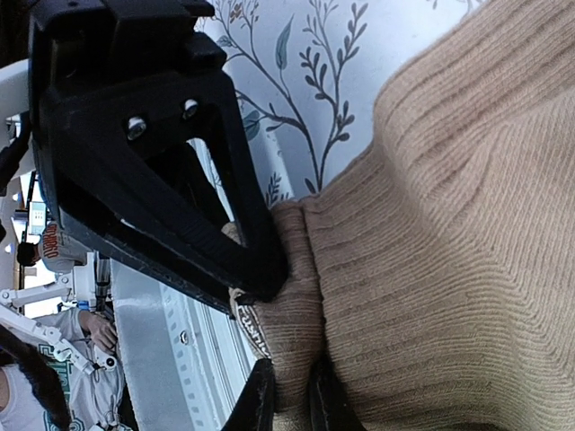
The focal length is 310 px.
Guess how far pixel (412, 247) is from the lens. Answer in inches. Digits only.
2.7
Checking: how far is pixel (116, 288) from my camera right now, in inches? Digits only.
19.3
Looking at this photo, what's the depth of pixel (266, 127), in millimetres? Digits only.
132
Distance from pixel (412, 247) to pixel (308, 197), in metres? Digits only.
0.044
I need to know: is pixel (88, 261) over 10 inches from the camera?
Yes
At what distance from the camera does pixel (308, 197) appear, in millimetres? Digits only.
104
